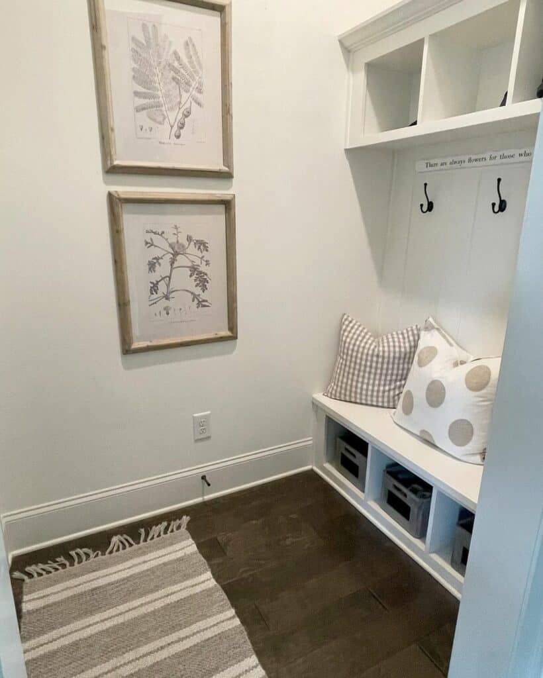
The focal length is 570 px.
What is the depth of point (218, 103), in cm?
193.0
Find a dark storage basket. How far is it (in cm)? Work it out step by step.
Pixel: (406, 499)
Edges: (391, 464), (423, 537)
Apparent size = √((423 − 391)² + (537 − 464)²) = 80 px
True size ≈ 28.7 cm
Depth = focal length × true size ÷ apparent size = 570 × 28.7 ÷ 80 = 204.5 cm
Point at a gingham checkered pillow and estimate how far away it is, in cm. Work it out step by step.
Pixel: (372, 365)
Edges: (329, 397), (418, 326)
Apparent size = √((418 − 329)² + (397 − 326)²) = 114 px
True size ≈ 46.0 cm
Depth = focal length × true size ÷ apparent size = 570 × 46.0 ÷ 114 = 230.0 cm
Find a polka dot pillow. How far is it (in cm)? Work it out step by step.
Pixel: (449, 395)
Edges: (430, 318), (464, 460)
Apparent size = √((464 − 430)² + (460 − 318)²) = 146 px
True size ≈ 50.6 cm
Depth = focal length × true size ÷ apparent size = 570 × 50.6 ÷ 146 = 197.5 cm
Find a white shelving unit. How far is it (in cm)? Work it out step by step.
Pixel: (415, 459)
Edges: (315, 396), (461, 587)
Apparent size = √((461 − 315)² + (587 − 396)²) = 240 px
True size ≈ 85.9 cm
Depth = focal length × true size ÷ apparent size = 570 × 85.9 ÷ 240 = 204.0 cm
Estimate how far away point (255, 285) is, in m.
2.175
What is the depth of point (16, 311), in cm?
182.3
